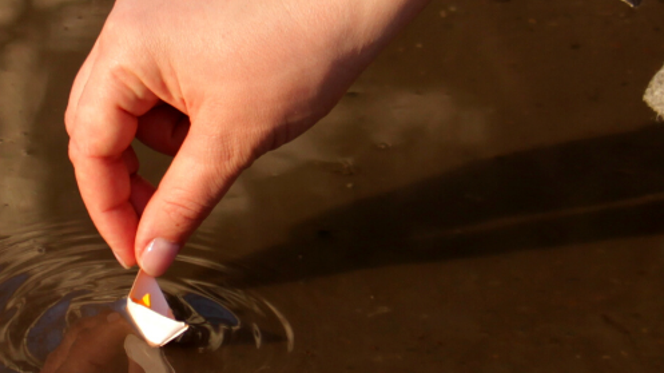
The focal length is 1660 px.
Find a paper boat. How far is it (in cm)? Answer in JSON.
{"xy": [152, 312], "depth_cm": 61.9}
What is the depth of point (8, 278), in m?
0.652
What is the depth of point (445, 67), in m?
0.752
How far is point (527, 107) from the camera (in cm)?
73.7
